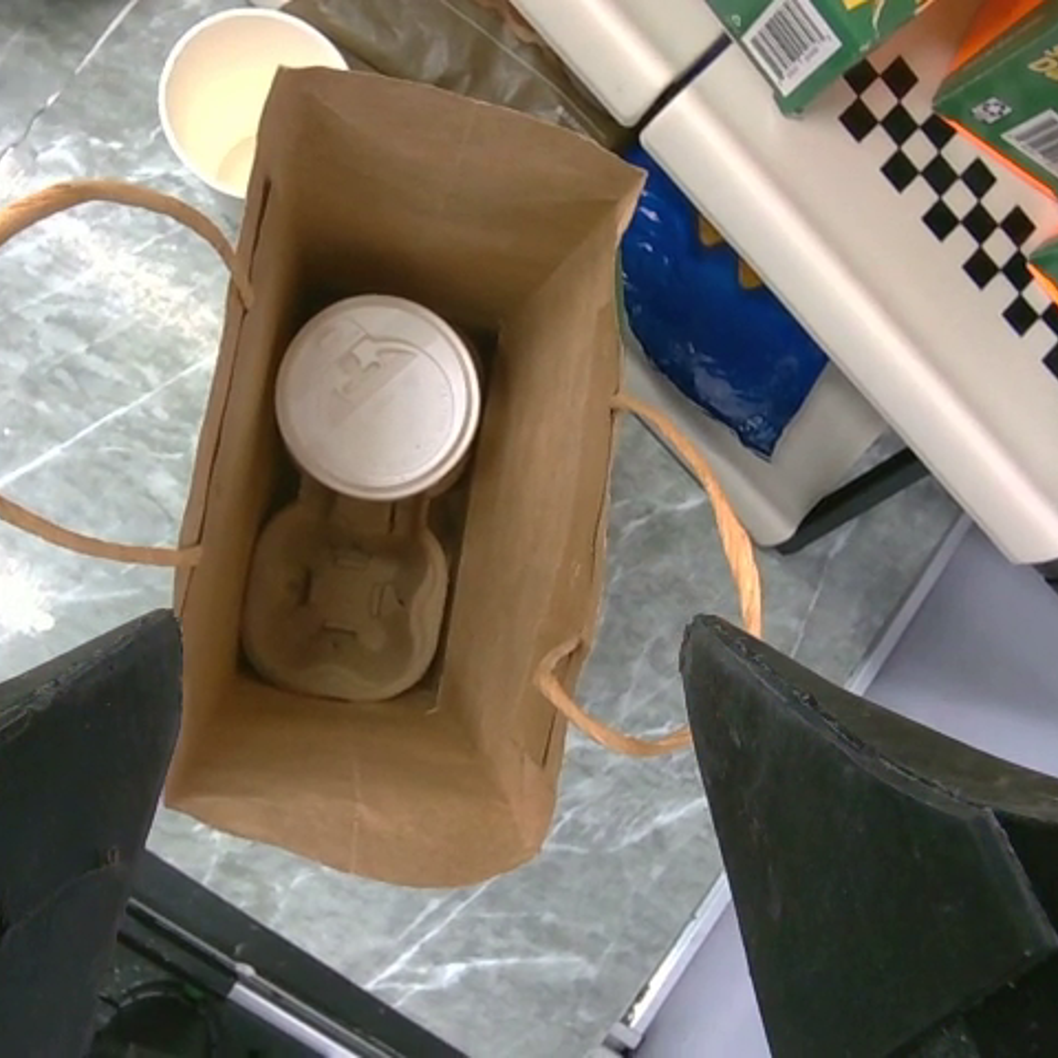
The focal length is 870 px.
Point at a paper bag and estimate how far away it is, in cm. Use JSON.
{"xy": [463, 208], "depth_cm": 31.3}
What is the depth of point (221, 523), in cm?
29.6
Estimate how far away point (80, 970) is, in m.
0.109
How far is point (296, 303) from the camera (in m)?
0.382
